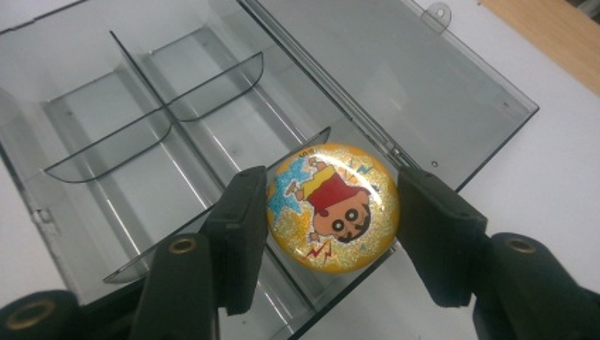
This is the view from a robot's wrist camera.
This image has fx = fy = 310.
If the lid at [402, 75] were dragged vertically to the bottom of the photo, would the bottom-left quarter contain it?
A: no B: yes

A

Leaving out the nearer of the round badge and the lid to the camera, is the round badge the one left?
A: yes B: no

B

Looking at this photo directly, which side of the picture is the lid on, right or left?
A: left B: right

B

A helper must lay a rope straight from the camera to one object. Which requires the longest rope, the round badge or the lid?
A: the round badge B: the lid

B

